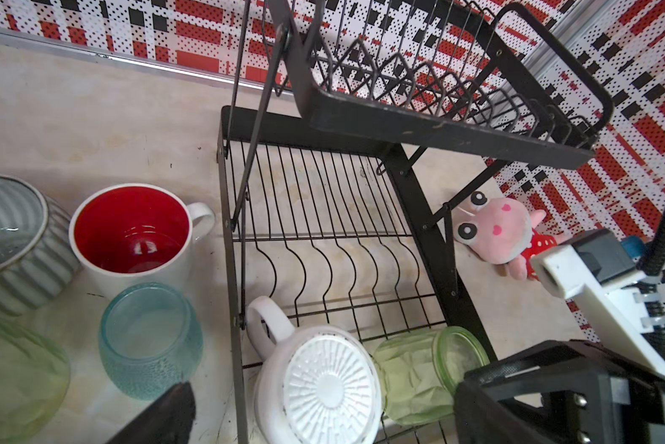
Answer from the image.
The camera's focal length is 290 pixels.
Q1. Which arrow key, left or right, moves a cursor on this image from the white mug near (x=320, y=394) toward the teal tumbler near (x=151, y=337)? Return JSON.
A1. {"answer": "left"}

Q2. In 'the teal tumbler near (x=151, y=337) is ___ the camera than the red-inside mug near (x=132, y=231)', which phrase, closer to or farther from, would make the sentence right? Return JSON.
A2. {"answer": "closer to"}

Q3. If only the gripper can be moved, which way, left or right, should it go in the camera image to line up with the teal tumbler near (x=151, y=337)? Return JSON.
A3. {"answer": "left"}

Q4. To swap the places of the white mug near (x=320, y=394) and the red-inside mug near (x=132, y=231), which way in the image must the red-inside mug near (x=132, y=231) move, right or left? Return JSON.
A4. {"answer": "right"}

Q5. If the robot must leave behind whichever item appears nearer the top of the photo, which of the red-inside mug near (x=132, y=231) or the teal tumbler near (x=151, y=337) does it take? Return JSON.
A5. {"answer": "the teal tumbler"}

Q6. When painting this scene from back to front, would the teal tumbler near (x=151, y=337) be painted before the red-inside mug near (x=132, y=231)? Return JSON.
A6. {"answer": "no"}

